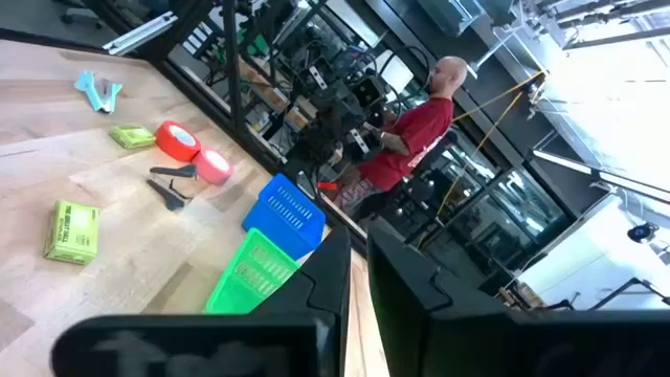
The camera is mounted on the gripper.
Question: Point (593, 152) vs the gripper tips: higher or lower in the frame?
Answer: Higher.

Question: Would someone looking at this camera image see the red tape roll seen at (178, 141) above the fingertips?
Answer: Yes.

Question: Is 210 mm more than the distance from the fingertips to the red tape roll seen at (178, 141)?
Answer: No.

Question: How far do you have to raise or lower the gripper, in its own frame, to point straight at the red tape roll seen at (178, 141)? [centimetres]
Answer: Down 5.2 cm.

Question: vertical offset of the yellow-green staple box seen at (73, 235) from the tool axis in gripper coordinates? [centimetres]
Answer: Down 6.8 cm.

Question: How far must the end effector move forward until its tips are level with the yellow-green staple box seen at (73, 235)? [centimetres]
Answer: 13.1 cm.

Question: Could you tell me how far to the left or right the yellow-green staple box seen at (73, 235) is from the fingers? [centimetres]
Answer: Left 20.8 cm.

